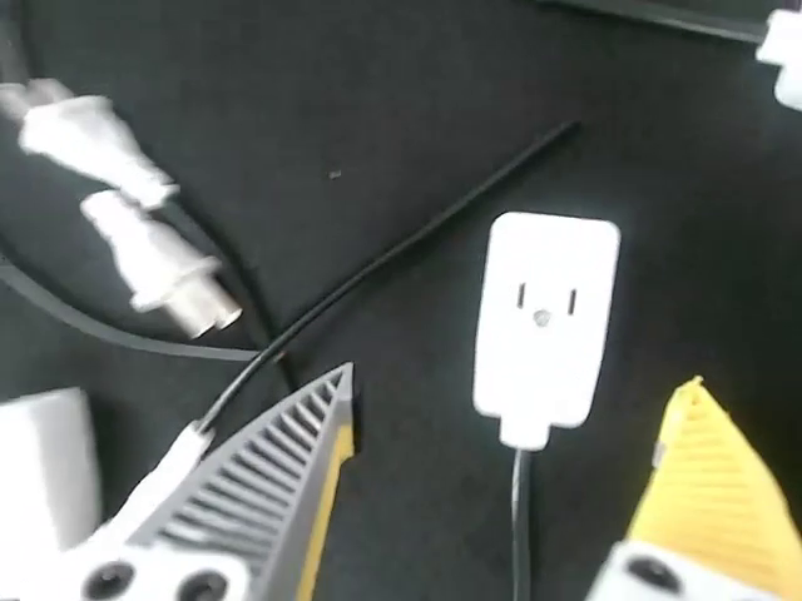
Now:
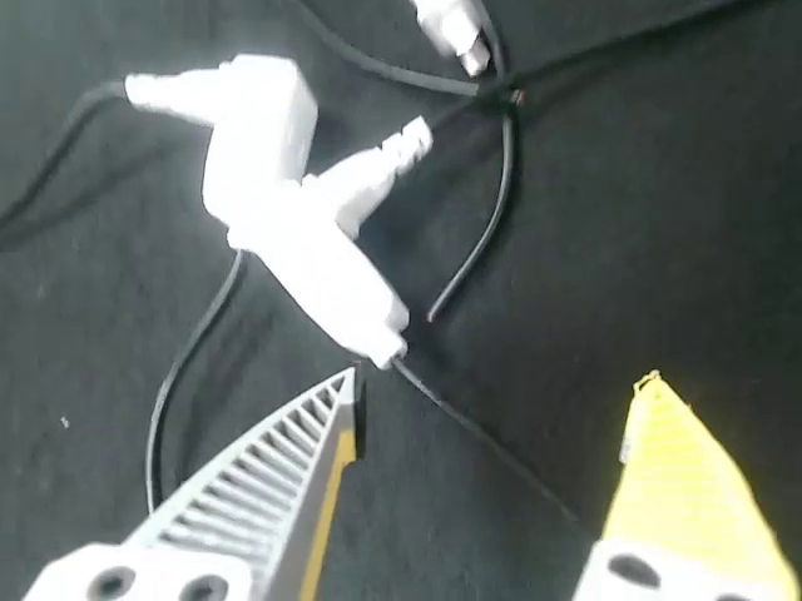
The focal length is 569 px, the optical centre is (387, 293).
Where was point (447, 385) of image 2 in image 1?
out of view
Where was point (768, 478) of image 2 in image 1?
out of view
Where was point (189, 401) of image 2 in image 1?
out of view
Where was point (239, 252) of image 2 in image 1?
hidden
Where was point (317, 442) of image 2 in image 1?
on the gripper
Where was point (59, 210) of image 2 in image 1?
out of view
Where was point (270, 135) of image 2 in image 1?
[40, 495]
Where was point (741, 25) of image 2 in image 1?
[469, 212]
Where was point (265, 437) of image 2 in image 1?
on the gripper
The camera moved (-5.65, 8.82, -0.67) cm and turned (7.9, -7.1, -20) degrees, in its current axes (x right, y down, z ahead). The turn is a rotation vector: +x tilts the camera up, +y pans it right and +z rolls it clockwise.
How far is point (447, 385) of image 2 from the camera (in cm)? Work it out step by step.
Match in image 1: out of view, so can't triangulate
Estimated depth ≈ 16.2 cm
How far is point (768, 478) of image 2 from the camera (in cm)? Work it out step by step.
Match in image 1: out of view, so can't triangulate
Estimated depth ≈ 13.9 cm
